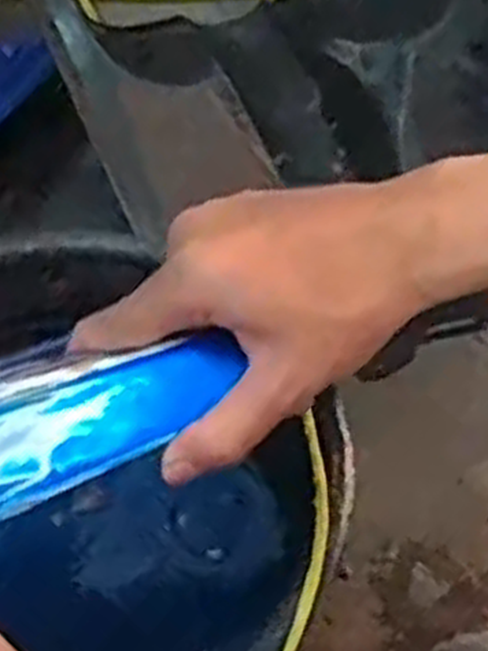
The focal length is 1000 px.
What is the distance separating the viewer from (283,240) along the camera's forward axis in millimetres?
368

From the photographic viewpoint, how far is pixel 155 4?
1086 millimetres

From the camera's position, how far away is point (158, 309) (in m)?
0.384

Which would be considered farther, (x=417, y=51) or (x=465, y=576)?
(x=417, y=51)

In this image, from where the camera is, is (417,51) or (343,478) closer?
(343,478)

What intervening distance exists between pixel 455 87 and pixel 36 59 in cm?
37.2

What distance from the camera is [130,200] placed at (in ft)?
2.762

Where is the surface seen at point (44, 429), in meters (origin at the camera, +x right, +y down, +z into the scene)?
(-0.078, 0.041, 0.395)

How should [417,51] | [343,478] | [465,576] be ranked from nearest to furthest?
[343,478]
[465,576]
[417,51]

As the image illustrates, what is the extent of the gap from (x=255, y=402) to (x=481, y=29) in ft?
2.237

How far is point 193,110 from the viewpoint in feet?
2.810

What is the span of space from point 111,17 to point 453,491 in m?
0.614

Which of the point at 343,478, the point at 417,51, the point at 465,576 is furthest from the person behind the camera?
the point at 417,51

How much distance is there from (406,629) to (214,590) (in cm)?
17.7

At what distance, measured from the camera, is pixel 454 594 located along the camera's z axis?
2.442ft

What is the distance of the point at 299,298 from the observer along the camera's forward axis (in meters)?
0.363

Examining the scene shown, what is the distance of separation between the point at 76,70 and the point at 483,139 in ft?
1.229

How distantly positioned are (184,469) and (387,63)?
655 mm

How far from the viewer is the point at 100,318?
41.1cm

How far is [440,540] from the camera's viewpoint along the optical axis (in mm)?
761

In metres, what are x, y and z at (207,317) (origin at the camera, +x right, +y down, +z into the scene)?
(-0.013, -0.002, 0.377)

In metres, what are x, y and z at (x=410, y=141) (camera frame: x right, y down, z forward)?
(0.154, -0.165, 0.960)
